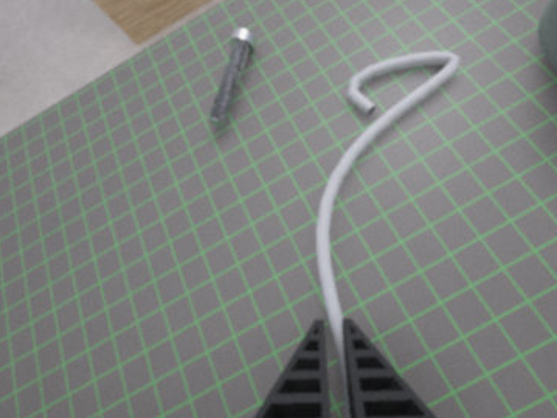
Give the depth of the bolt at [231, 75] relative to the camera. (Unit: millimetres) Close to 183 millimetres.
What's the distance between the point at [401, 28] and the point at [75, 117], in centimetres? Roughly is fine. I get 23 centimetres.
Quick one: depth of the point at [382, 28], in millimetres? Roughly 171 millimetres from the viewpoint.
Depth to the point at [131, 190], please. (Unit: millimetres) I'd estimate 198 millimetres.
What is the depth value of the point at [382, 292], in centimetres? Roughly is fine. It's 13 centimetres away.
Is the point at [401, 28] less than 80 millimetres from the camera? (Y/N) N.
